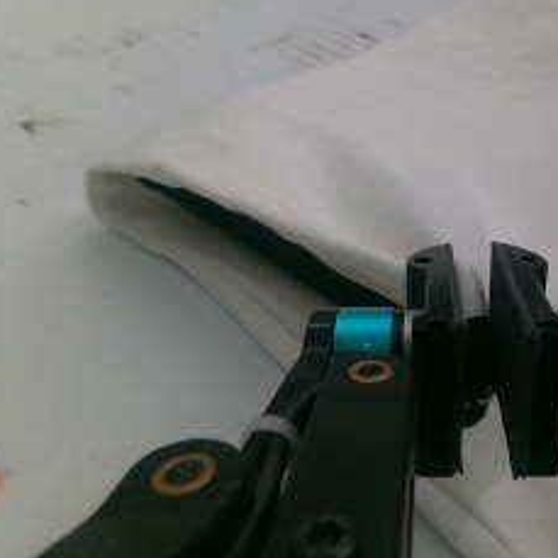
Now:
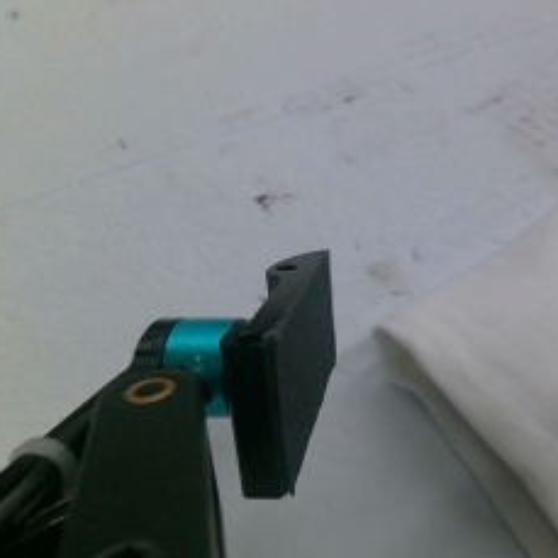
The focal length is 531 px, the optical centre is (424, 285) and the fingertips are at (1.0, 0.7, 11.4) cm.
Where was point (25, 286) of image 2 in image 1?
out of view
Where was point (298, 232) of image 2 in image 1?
[68, 149]
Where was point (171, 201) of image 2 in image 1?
out of view
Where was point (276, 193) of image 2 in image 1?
[44, 120]
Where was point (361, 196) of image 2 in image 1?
[138, 118]
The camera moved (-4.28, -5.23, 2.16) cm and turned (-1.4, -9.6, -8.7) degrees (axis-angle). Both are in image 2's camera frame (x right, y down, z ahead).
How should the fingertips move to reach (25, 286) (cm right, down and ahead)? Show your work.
Same point in image 1: out of view, so can't triangulate
Estimated depth ≈ 15.3 cm
Right of the camera = (x - centre x) * depth / focal length = (25 - 424) * 15.3 / 531 = -11.5 cm
Down from the camera = (y - centre y) * depth / focal length = (286 - 285) * 15.3 / 531 = 0.0 cm
Offset = (right, down, depth) - fingertips = (-11.5, 0.0, 15.3) - (1.0, 0.7, 11.4) = (-12.5, -0.7, 3.9) cm
Between the fingers? no
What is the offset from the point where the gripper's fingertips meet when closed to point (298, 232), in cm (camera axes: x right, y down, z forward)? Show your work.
Same point in image 1: (68, 149)
Lens distortion: small
Without the rotation = (68, 149) rotated by (1.4, 9.6, 8.7) degrees = (205, 106)
Disparity in y = 106 - 232 = -126 px
Pixels from centre = 106 - 285 = -179 px
Depth = (focal length * move down - pixels from centre * move ahead) / disparity = (531 * (-5.23) - (-179) * 2.16) / (-126) = (-2777.13 - (-386.64)) / (-126) = -2390.49 / (-126) = 19.0 cm
Right of the camera = (x - centre x) * depth / focal length = (298 - 424) * 19.0 / 531 = -4.5 cm
Down from the camera = (y - centre y) * depth / focal length = (232 - 285) * 19.0 / 531 = -1.9 cm
Offset = (right, down, depth) - fingertips = (-4.5, -1.9, 19.0) - (1.0, 0.7, 11.4) = (-5.5, -2.6, 7.6) cm
Between the fingers? no
